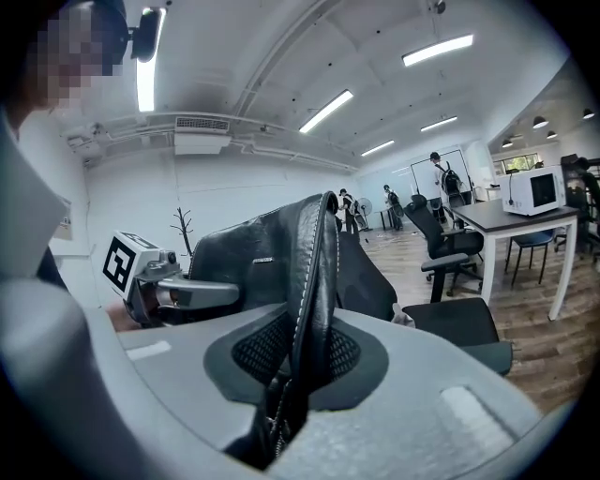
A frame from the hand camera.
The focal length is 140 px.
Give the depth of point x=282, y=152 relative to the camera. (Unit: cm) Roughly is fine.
295cm.
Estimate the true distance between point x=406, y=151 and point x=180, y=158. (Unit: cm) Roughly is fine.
Best guess: 665cm.
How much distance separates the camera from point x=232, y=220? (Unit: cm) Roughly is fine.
Estimated at 262cm.
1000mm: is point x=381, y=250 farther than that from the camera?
Yes.
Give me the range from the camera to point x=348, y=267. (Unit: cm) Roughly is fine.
Maybe 63cm.
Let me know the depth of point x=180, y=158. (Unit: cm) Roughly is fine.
About 204cm from the camera.
